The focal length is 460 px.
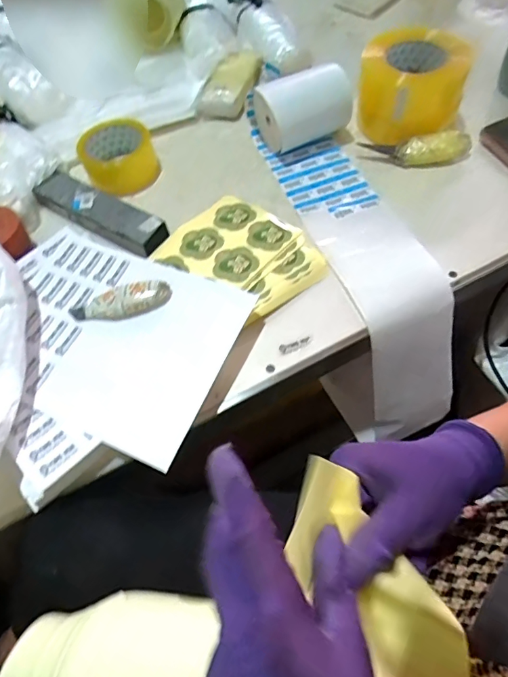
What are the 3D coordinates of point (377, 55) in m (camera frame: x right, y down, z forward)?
(0.158, -0.361, 0.588)

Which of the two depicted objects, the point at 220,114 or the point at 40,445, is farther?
the point at 220,114

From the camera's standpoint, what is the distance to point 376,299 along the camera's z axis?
0.510m

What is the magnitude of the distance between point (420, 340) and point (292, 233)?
0.200 meters

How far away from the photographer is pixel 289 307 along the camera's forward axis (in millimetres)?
520

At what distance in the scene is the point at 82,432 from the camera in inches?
17.13

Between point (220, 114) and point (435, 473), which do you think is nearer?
point (435, 473)

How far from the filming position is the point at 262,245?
55.2 cm

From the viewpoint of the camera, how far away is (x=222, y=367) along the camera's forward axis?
1.589 feet

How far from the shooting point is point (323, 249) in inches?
22.02

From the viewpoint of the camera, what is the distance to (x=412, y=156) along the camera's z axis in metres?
0.612

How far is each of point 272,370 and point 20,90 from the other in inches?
21.56

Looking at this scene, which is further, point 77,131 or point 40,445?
point 77,131

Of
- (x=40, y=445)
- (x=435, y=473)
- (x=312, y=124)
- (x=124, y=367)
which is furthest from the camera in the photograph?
(x=312, y=124)

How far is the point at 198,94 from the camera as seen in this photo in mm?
695

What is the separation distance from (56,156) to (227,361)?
397 mm

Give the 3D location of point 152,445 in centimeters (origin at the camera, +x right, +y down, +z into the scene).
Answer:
(-9.4, 9.9, 43.0)

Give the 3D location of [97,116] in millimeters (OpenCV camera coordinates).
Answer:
(-233, -329, 684)

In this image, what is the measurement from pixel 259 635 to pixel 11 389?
13.20 inches

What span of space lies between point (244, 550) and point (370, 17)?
0.861m

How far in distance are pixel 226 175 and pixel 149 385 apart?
34.5 centimetres

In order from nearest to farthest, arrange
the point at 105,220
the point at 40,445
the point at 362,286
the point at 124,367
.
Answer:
the point at 40,445 < the point at 124,367 < the point at 362,286 < the point at 105,220

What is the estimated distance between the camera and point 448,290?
529 millimetres
